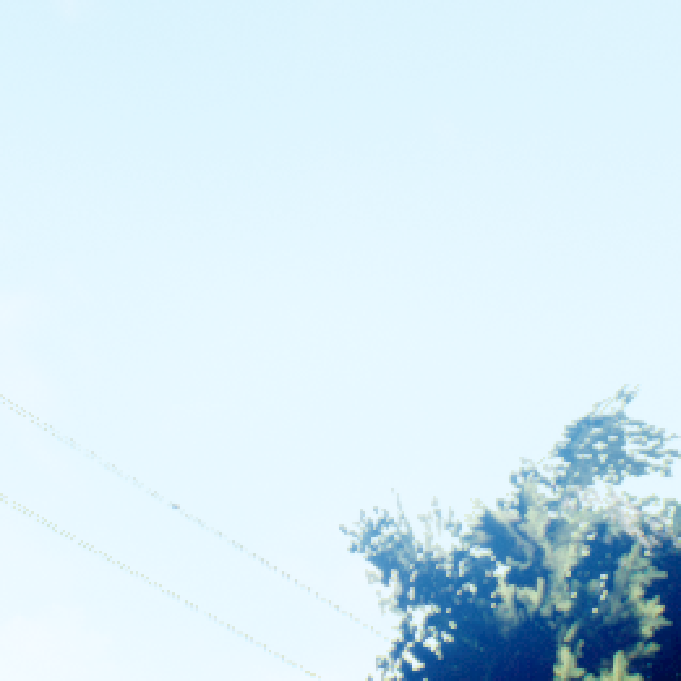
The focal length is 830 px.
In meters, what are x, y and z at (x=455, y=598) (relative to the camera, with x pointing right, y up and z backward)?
(1.93, -4.44, -14.51)

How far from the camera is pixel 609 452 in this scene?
14.3 metres

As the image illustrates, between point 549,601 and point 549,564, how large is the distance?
1.42 metres

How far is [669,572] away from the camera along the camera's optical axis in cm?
1198

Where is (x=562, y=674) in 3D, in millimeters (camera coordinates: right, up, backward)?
(2231, -3409, -8709)

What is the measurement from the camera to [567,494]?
14.9 metres

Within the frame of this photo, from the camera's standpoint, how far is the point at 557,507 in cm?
1471

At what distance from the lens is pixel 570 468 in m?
14.1

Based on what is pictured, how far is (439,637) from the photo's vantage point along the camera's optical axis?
583 inches

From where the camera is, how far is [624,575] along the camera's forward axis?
31.9ft

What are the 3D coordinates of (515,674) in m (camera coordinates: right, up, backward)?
(1.89, -3.67, -9.34)

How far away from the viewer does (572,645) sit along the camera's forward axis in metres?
9.35

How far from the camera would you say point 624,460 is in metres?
14.0
